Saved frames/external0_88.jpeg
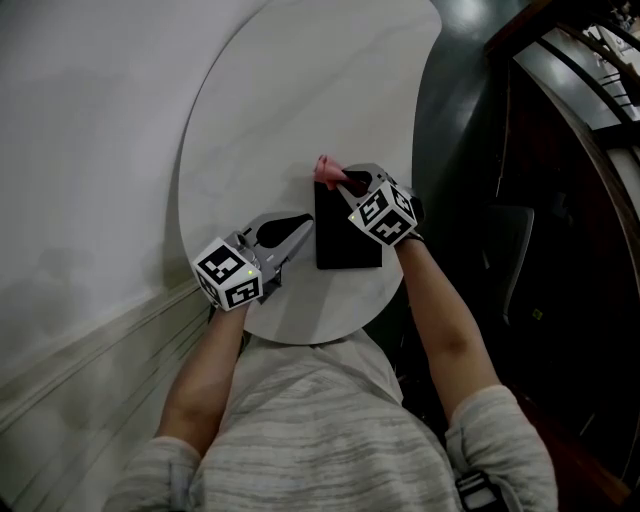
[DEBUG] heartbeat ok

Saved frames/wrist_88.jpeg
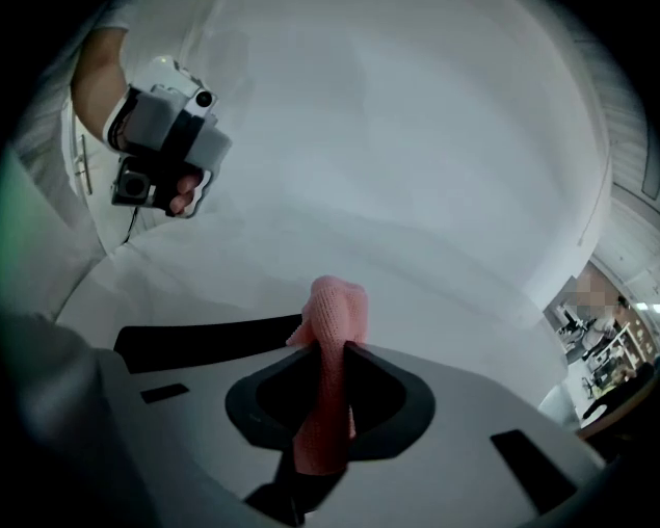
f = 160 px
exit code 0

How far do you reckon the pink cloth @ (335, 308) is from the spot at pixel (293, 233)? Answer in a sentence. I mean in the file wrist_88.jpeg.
That's roughly 247 mm.
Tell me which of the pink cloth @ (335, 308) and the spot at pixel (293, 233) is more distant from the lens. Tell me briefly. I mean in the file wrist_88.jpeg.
Looks like the spot at pixel (293, 233).
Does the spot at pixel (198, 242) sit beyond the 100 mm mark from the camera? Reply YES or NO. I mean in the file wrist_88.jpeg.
YES
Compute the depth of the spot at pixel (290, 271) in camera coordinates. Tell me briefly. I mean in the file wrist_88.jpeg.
226 mm or so.
